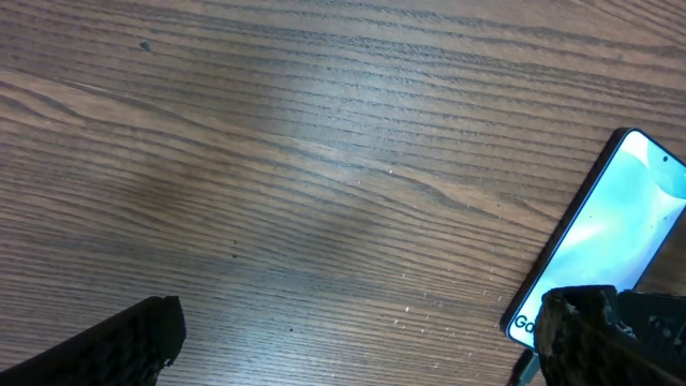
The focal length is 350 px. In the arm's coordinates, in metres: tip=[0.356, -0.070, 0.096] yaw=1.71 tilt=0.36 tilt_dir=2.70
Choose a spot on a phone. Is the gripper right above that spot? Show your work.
Phone: pixel (609, 236)
Spot straight below the gripper: (304, 225)
Gap right in the picture: about 0.200 m
Gap up in the picture: about -0.014 m
Picture right, in the arm's axes = (cos(yaw), sin(yaw)) = (cos(1.71), sin(1.71)) = (-0.139, 0.990)
Picture up, in the arm's axes = (-sin(yaw), cos(yaw)) = (-0.990, -0.139)
Move = gap right * picture right + gap up * picture up = 0.200 * (-0.139, 0.990) + (-0.014) * (-0.990, -0.139) = (-0.014, 0.200) m
New position = tip + move = (0.356, -0.070) + (-0.014, 0.200) = (0.342, 0.130) m
Distance to move = sqrt((-0.014)^2 + 0.200^2) = 0.200 m
Lined up (within 0.02 m)? 0.200 >= 0.02, so no
